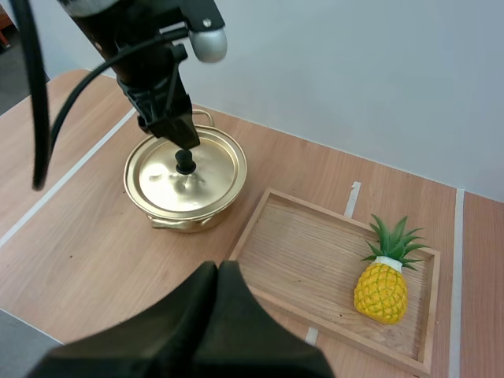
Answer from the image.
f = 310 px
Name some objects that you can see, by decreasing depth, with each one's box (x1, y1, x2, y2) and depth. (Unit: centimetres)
1. wooden tray: [230, 189, 440, 376], 42.5 cm
2. gold metal pot: [124, 109, 247, 232], 39.9 cm
3. yellow toy pineapple: [354, 215, 427, 324], 34.3 cm

